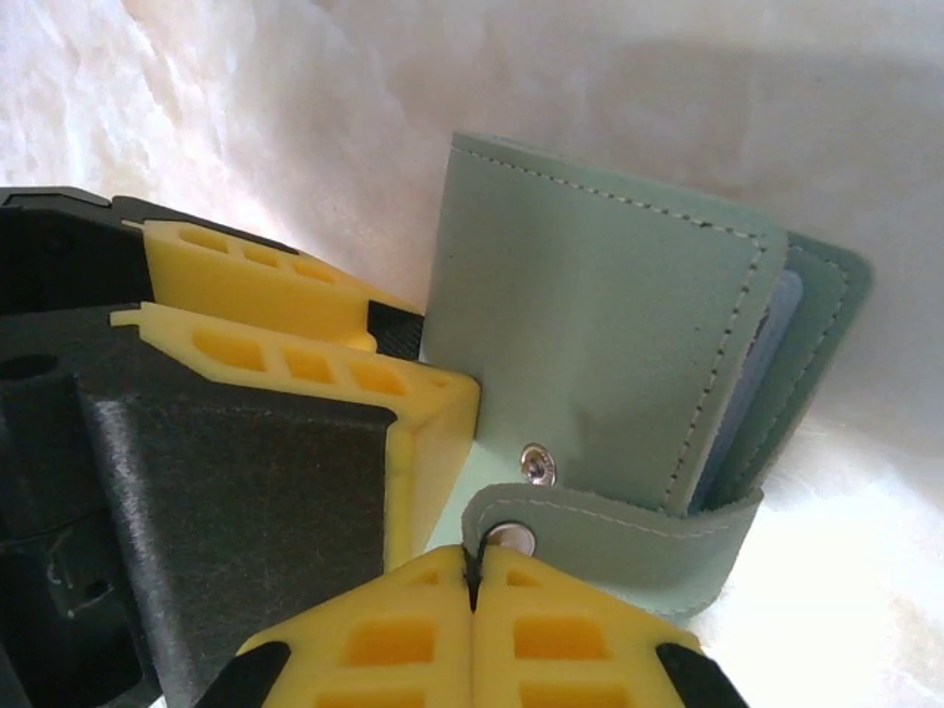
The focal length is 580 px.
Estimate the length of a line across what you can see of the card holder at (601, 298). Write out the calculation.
Physical size ≈ 7.4 cm
Opposite edges: (424, 328), (787, 434)
Apparent size = √((787 - 424)² + (434 - 328)²) = 378 px
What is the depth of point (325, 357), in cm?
9.3
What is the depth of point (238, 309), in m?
0.120
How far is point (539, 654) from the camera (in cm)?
7.0
